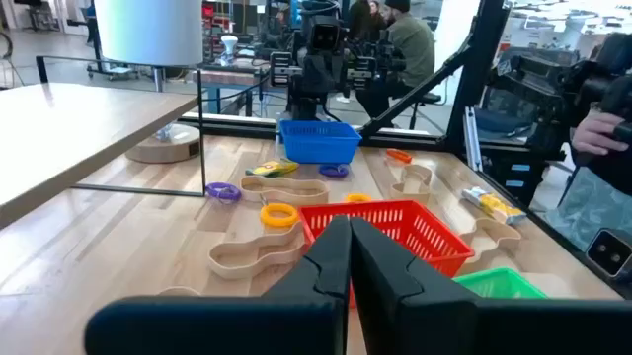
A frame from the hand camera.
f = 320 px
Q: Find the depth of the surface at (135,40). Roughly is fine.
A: 477 mm
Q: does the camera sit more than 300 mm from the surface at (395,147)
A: Yes
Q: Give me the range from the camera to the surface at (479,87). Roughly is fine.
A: 709 mm
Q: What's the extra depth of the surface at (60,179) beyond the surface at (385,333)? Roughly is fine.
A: 120 mm
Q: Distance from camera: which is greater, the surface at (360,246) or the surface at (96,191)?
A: The surface at (96,191)
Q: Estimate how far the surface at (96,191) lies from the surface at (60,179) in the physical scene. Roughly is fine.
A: 299 mm
